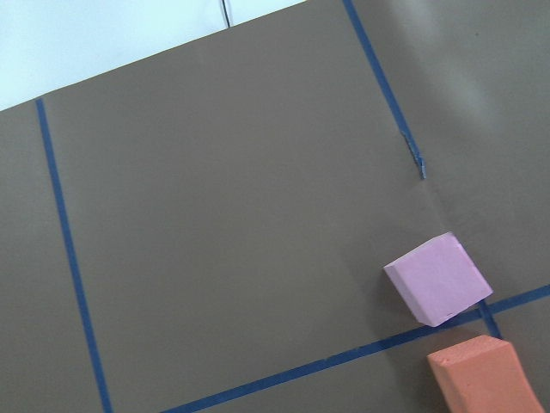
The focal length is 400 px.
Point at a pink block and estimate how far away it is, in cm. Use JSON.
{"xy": [438, 280], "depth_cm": 35.5}
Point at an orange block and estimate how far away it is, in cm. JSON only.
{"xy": [481, 379], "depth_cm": 33.6}
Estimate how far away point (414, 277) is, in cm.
36.1
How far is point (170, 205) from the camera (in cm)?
45.4
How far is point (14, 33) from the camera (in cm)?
57.7
